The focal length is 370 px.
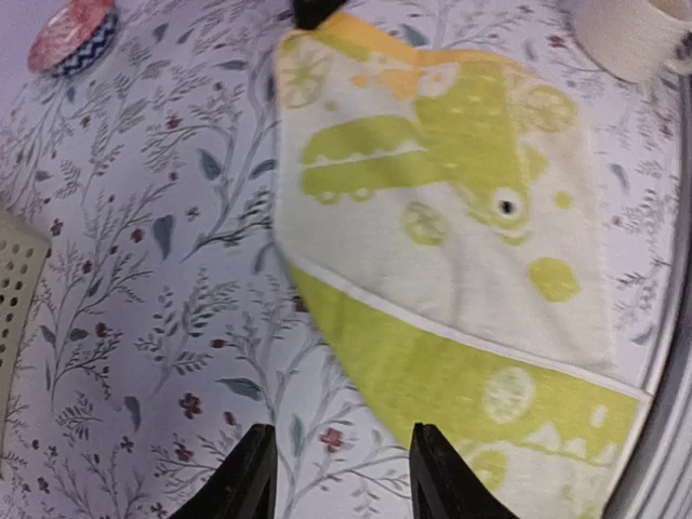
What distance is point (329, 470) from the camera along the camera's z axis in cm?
20.1

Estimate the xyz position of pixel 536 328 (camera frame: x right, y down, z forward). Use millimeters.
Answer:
(123, 47, 209)

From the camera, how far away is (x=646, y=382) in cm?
19.0

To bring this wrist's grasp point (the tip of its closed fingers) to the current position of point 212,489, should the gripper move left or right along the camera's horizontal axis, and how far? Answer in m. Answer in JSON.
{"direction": "left", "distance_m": 0.027}

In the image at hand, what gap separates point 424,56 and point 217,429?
312mm

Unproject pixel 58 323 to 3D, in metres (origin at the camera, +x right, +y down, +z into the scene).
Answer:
(-0.234, 0.057, 0.238)

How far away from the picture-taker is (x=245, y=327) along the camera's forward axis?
225 mm

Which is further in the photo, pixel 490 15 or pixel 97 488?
pixel 490 15

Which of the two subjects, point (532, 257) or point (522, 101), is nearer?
point (532, 257)

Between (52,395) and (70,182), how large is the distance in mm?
187

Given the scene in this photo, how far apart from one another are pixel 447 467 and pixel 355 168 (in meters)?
0.202

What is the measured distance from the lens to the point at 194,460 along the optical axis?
20.8cm

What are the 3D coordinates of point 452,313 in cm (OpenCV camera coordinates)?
(6.7, 3.6, 21.6)

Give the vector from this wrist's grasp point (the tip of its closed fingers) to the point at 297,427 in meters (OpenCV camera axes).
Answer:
(-0.028, 0.055, 0.115)

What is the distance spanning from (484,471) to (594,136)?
25.7 cm

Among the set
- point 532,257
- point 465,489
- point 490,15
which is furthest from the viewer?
point 490,15

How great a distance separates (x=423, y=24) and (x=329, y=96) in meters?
0.115

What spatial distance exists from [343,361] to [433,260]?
83 millimetres

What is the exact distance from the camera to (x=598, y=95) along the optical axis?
24.2cm

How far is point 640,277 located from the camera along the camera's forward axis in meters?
0.208

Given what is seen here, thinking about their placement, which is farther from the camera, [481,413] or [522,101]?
[522,101]

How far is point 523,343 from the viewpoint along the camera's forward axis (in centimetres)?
20.8

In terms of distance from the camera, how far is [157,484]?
0.672 feet

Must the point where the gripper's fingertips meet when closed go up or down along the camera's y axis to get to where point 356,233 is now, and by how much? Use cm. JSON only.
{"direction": "up", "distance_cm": 6.5}

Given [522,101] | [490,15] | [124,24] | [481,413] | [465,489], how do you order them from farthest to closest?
[124,24]
[490,15]
[522,101]
[481,413]
[465,489]

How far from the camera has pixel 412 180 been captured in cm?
23.7

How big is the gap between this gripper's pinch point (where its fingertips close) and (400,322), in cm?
12.6
